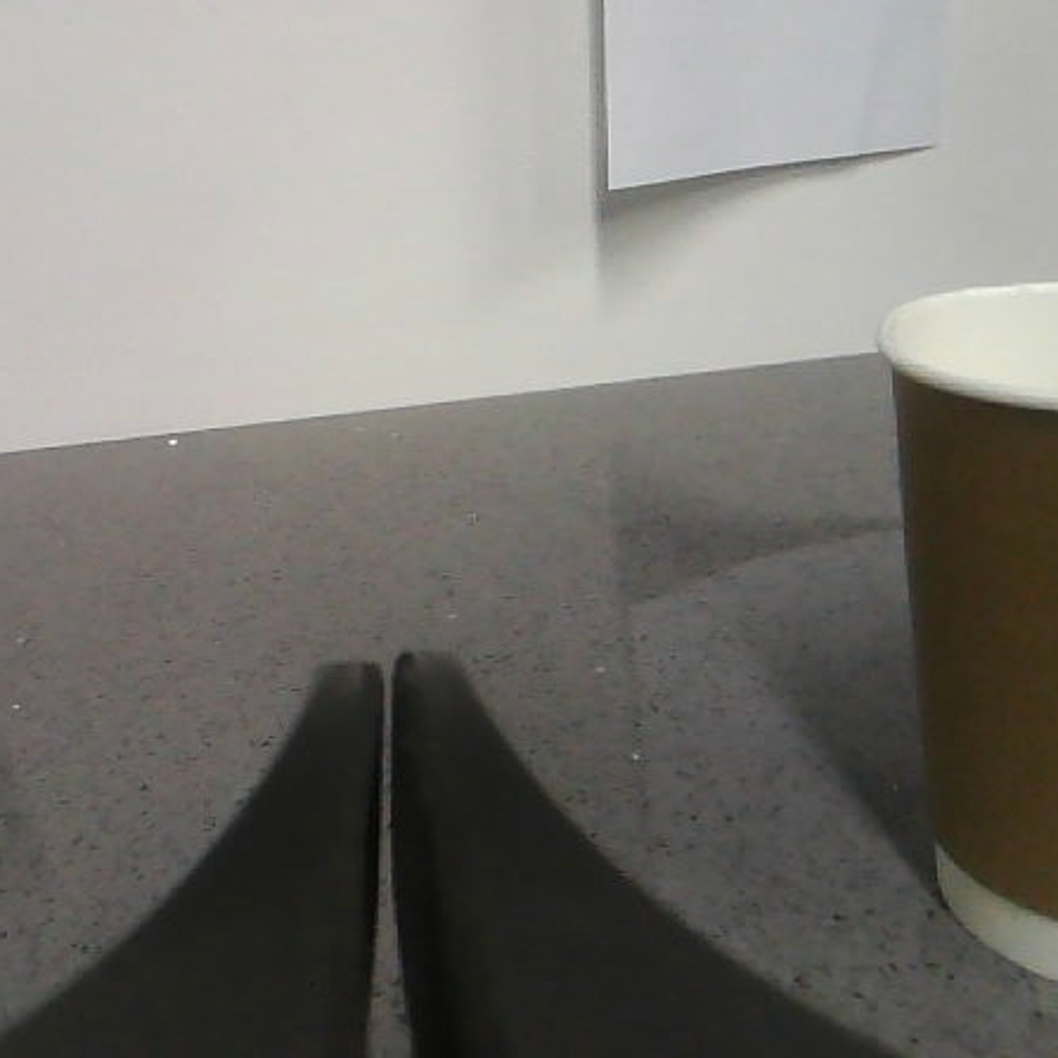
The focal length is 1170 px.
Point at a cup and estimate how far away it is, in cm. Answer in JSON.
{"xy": [1037, 630], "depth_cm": 21.7}
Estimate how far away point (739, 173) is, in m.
0.646
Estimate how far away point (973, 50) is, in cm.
63.2
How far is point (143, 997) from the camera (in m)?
0.064
